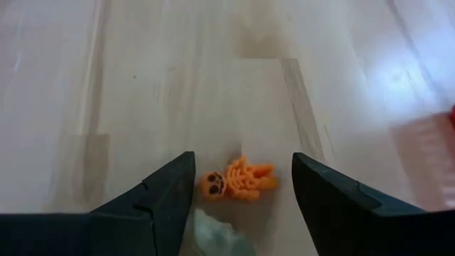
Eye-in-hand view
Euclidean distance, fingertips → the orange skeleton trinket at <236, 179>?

approximately 1 centimetre

